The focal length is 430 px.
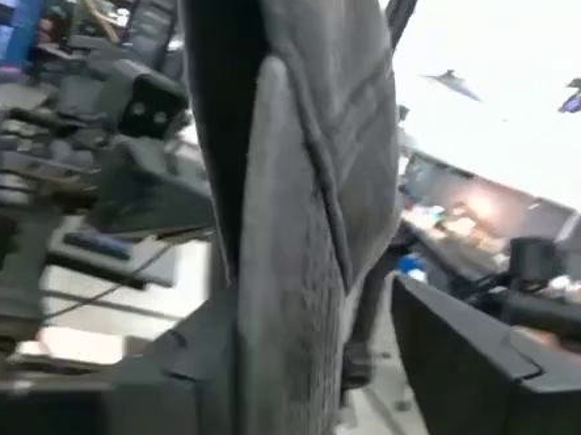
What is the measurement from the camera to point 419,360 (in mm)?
91

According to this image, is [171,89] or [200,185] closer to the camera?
[200,185]

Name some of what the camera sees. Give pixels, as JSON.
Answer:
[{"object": "hat", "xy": [299, 186]}]

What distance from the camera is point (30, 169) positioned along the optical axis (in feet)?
0.785

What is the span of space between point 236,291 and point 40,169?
0.205m

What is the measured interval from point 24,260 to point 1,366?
15.7 centimetres

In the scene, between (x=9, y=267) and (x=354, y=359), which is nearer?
(x=9, y=267)

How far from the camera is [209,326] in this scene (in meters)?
0.075

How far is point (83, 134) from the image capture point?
10.80 inches

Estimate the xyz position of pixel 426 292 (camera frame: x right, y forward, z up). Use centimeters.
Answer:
(3.0, 9.3, -1.6)

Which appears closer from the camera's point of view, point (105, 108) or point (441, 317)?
point (441, 317)

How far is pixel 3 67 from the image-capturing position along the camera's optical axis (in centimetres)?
125.3

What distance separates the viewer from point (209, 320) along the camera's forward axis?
7.8 cm

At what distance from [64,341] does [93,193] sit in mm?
614

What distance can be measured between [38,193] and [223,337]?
22.9cm

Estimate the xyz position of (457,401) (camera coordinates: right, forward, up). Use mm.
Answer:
(29, 75, -33)

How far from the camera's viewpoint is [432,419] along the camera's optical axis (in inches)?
3.37

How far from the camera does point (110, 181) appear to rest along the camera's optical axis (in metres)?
0.243
